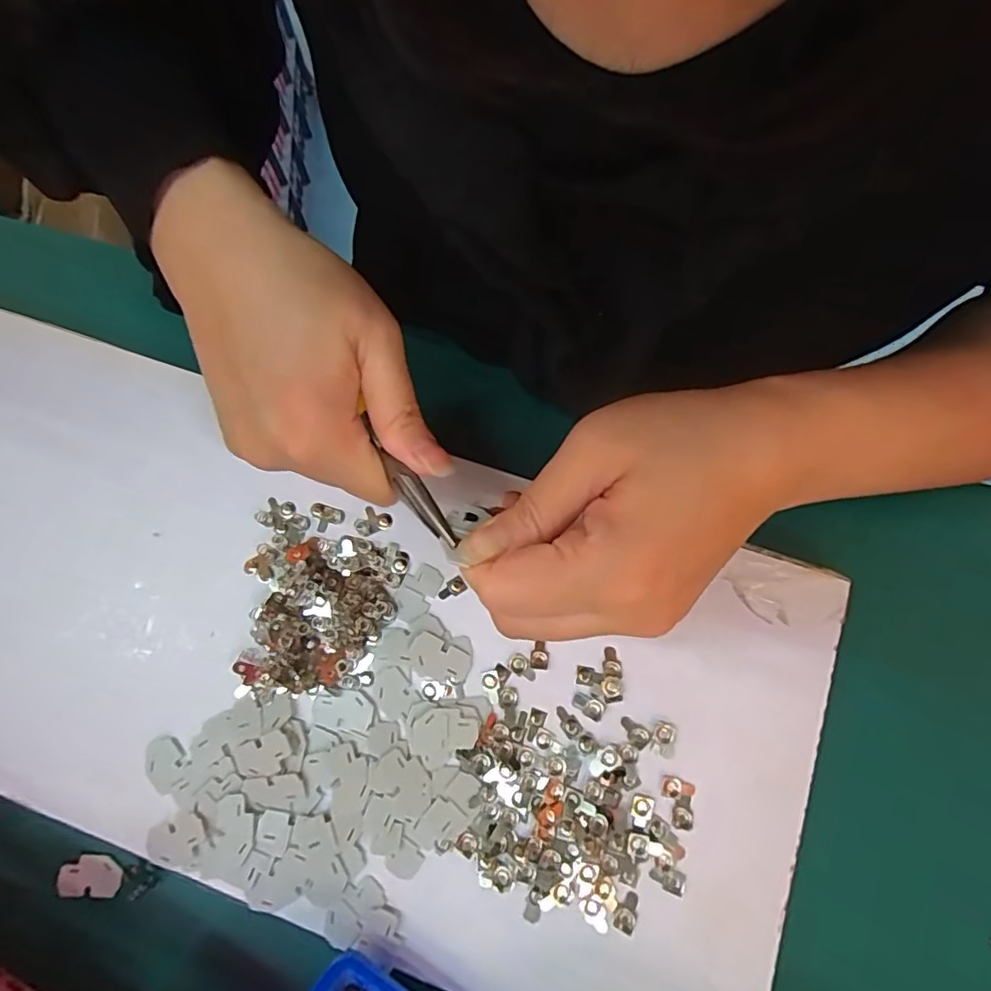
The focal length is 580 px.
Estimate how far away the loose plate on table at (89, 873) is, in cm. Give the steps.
Opposite edges: (55, 876), (124, 876)
True span ≈ 3.0 cm
Apparent span = 124 - 55 = 69 px
Distance = focal length · true span / apparent span = 580 · 3.0 / 69 = 25.2 cm
